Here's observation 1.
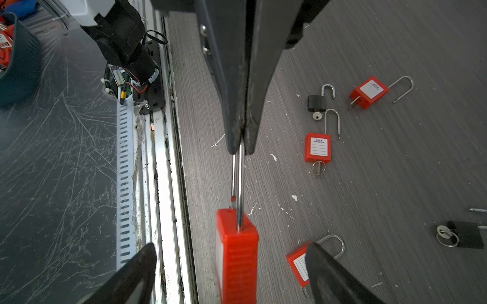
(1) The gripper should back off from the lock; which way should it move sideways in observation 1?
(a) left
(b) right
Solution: (a)
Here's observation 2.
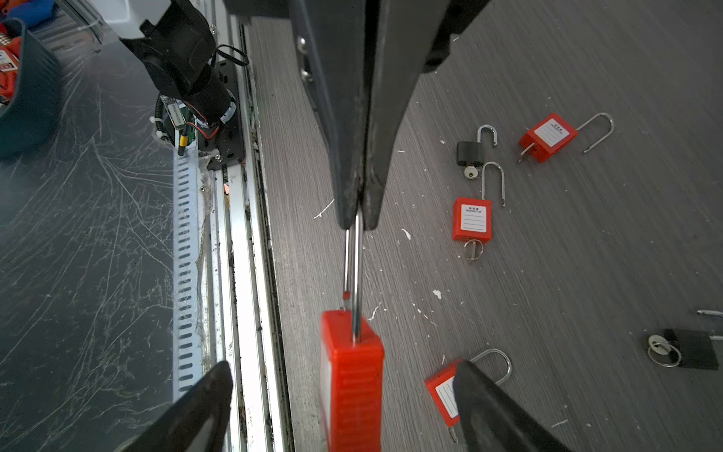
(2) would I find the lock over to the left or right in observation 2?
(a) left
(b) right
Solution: (b)
